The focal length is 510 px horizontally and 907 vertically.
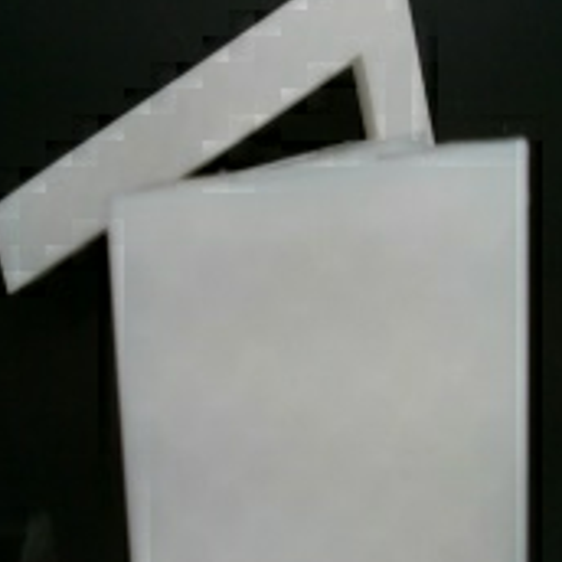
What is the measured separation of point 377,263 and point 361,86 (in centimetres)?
14.6

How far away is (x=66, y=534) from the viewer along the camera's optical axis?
0.806 ft

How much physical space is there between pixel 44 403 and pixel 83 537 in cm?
4.0

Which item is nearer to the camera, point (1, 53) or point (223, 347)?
point (223, 347)

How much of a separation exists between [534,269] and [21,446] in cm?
24.1

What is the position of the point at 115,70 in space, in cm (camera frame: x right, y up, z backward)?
(-7.3, 5.2, -22.9)

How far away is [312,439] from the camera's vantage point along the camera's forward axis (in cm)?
7.2

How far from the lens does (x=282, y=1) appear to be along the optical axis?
227mm

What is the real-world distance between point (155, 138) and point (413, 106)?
3.99 inches

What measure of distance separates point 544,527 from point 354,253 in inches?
8.68

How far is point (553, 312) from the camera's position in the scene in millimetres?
237

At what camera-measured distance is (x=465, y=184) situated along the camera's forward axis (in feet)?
0.224

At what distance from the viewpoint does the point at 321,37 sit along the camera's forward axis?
0.658ft

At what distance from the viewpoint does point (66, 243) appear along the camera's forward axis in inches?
8.09

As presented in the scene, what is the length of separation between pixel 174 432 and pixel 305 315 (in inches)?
0.82

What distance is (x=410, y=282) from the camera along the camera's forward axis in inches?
2.75

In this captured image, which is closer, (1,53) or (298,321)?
(298,321)

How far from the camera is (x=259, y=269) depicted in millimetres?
70

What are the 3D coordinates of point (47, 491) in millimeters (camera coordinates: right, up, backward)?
(-110, -56, -244)

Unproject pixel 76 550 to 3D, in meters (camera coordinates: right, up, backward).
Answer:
(-0.097, -0.072, -0.246)

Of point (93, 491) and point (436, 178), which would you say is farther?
point (93, 491)
